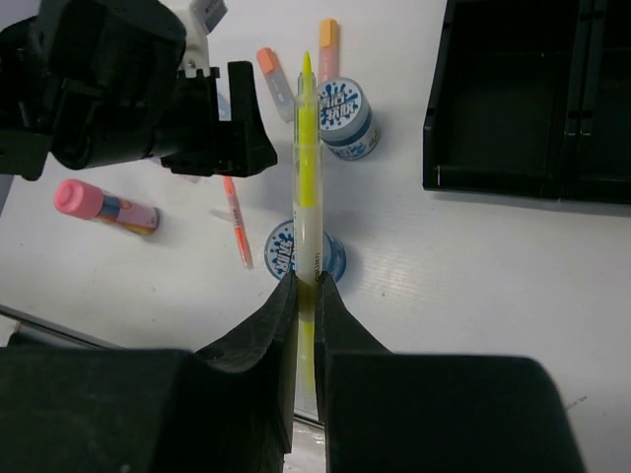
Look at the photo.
Give me the range from the camera to point (x=98, y=228). Use a full sentence. In this image, the depth of point (x=98, y=228) is roughly 576 millimeters.
How far is the yellow pen at (x=307, y=177) from me, looking through this camera? Use a full sentence. The yellow pen at (x=307, y=177) sits 120 millimeters from the camera.
Tell which is farther away: point (x=154, y=58) or point (x=191, y=395). Use a full sentence. For point (x=154, y=58) versus point (x=191, y=395), the deeper object is point (x=154, y=58).
What's the depth of point (x=324, y=157) in this frame? Use a full sentence. The camera is separated from point (x=324, y=157) by 465 millimeters.
Give the depth of point (x=508, y=176) relative to the camera. Use a full sentence. The estimated depth of point (x=508, y=176) from the camera is 344 millimeters.
Could you check which is nearer to the camera, point (x=187, y=50) or point (x=430, y=184)? Use a full sentence. Comparing how far point (x=187, y=50) and point (x=430, y=184) are from the camera, the nearer is point (x=187, y=50).
If you stretched a string from point (x=154, y=58) straight to the yellow pen at (x=307, y=177), how long would it be? Use a full sentence. The distance separating point (x=154, y=58) and the yellow pen at (x=307, y=177) is roughly 168 millimeters.
